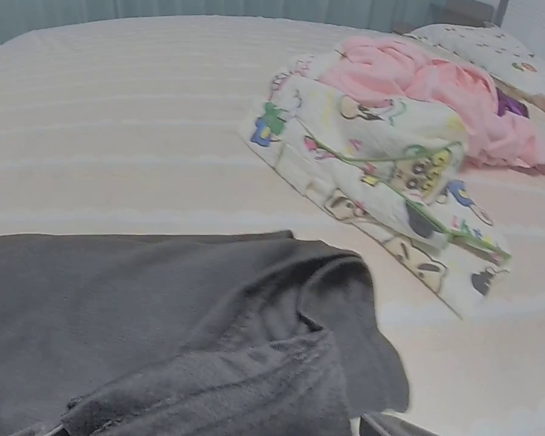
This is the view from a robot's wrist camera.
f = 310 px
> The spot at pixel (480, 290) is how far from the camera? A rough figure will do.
about 189 millimeters
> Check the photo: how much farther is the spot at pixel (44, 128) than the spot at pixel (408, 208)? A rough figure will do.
about 95 millimeters
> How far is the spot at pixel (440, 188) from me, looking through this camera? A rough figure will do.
about 223 millimeters
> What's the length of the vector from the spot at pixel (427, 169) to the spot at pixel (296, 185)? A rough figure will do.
about 94 millimeters
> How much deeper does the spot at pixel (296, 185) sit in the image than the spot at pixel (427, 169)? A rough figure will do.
about 35 millimeters
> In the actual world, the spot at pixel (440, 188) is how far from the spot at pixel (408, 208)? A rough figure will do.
about 49 millimeters
